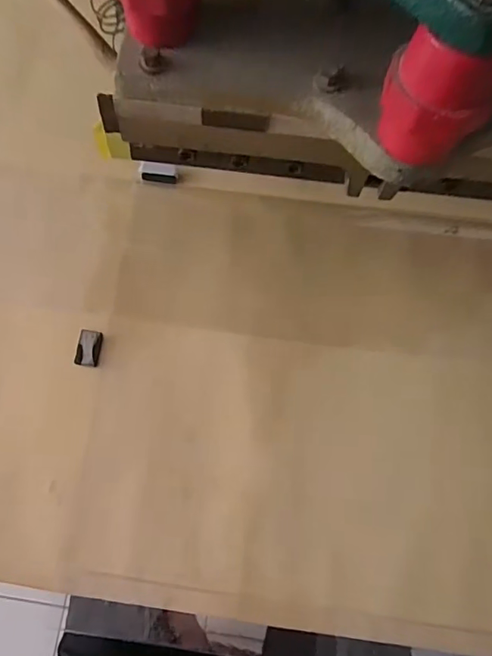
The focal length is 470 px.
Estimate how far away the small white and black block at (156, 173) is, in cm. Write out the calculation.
Edge pixels: (138, 171), (178, 175)
True size ≈ 2.8 cm
Size in pixels = √((178 − 138)² + (175 − 171)²) = 40 px
Distance from the camera = focal length × true size / size in pixels = 470 × 2.8 / 40 = 32.9 cm
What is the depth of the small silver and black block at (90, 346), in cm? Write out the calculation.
Edge pixels: (93, 330), (84, 367)
True size ≈ 2.4 cm
Size in pixels = √((93 − 84)² + (367 − 330)²) = 38 px
Distance from the camera = focal length × true size / size in pixels = 470 × 2.4 / 38 = 29.7 cm
